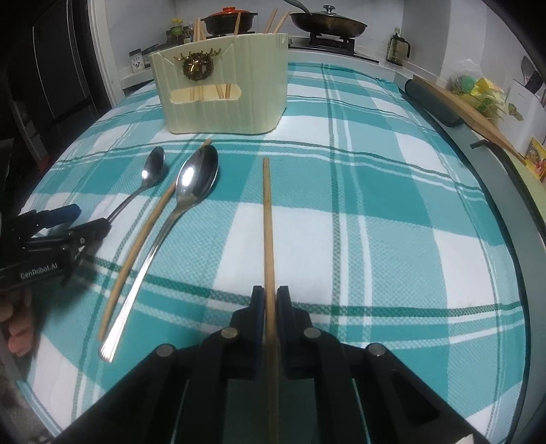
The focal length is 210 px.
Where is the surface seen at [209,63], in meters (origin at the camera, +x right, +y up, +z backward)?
(-0.062, 0.177, -0.154)

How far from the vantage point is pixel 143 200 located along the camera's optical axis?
0.569ft

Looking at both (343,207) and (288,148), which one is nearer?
(343,207)

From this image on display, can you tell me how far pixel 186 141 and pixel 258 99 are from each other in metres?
0.102

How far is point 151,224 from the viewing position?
0.155 m

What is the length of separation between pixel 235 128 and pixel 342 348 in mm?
241

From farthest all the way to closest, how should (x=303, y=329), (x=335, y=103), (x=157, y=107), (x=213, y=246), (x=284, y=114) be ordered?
(x=157, y=107) > (x=335, y=103) > (x=284, y=114) > (x=213, y=246) > (x=303, y=329)

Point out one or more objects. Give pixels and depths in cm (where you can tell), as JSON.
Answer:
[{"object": "larger spoon", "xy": [198, 178], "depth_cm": 16.3}, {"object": "cream utensil holder", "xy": [218, 92], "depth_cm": 18.5}, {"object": "pan", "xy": [327, 20]}, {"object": "wooden board", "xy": [470, 109]}]

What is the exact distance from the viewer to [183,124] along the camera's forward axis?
0.229 meters

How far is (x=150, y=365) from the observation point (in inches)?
2.08

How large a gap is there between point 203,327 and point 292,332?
0.062m

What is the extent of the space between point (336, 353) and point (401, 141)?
0.289m

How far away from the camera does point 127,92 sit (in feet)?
1.828

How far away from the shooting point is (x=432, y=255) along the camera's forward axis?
0.440 ft

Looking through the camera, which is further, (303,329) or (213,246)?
(213,246)

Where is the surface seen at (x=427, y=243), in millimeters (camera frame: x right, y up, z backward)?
(134, -6, -141)

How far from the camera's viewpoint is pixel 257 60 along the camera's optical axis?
152 millimetres

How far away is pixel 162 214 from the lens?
163 mm
